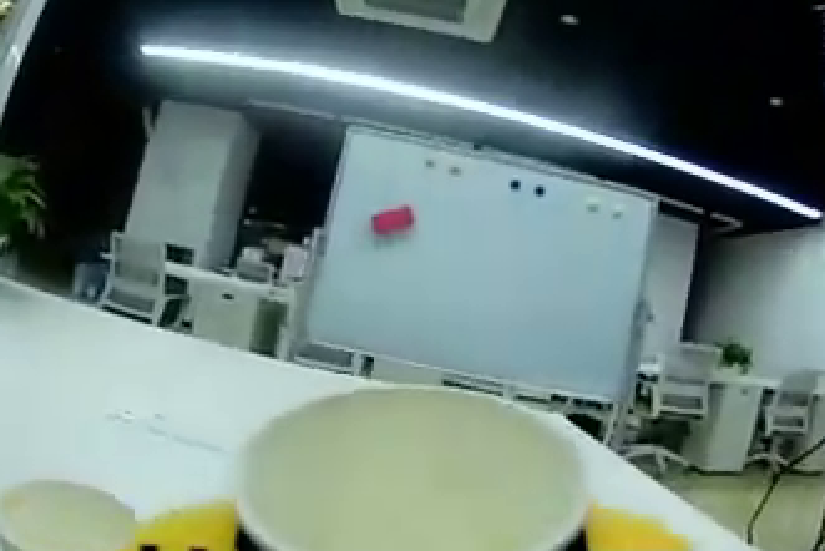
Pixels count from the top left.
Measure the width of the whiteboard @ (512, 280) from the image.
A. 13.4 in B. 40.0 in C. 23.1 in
C
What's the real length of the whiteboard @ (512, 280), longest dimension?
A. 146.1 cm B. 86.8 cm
B
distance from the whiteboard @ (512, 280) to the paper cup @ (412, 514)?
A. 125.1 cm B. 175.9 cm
A
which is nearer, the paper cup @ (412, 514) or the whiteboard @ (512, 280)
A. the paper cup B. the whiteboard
A
